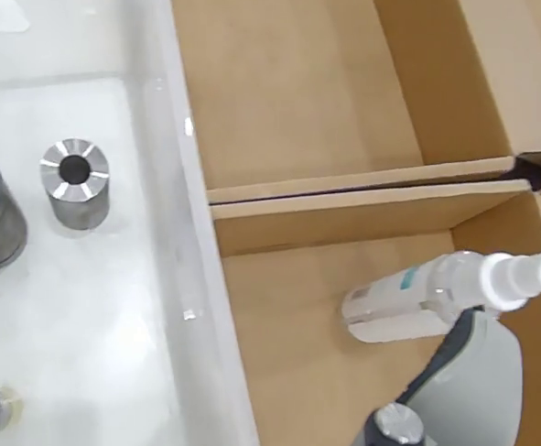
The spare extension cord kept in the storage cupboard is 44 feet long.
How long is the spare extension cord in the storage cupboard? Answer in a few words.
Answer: 44 feet long
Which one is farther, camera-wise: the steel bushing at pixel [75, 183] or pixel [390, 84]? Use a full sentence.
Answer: Between the steel bushing at pixel [75, 183] and pixel [390, 84], the more distant from the lens is pixel [390, 84].
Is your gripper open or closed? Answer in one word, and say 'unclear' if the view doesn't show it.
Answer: Unclear
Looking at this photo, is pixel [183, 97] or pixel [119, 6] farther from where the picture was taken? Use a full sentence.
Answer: Checking pixel [183, 97] against pixel [119, 6], the farther from the camera turns out to be pixel [119, 6].
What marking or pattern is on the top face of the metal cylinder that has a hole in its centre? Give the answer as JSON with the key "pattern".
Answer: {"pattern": "radial lines or slots around the hole"}
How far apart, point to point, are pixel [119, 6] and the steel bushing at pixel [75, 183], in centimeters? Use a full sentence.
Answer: distance from pixel [119, 6] to the steel bushing at pixel [75, 183] is roughly 11.0 centimetres
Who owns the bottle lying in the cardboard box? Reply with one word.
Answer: Unknown
